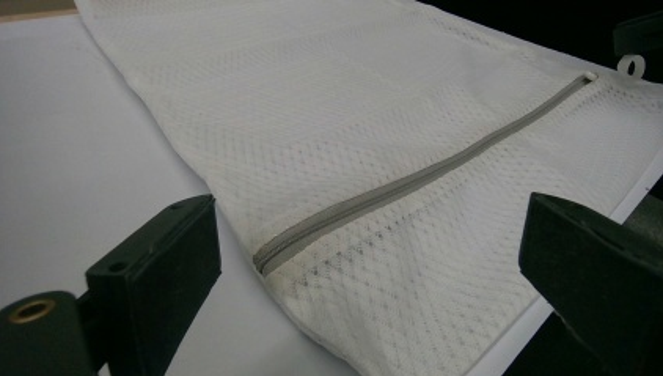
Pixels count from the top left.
Which is at less depth: the spot at (333, 79) or the spot at (442, 243)?
Answer:
the spot at (442, 243)
Which one's further back, the spot at (578, 65) or the spot at (76, 362)?
Answer:
the spot at (578, 65)
How far apart are the spot at (76, 362) and the spot at (442, 243) in real space, point to point? Answer in cm.
Answer:
approximately 16 cm
Need depth of the spot at (200, 38) from the camera. Answer in cm.
Answer:
approximately 34 cm
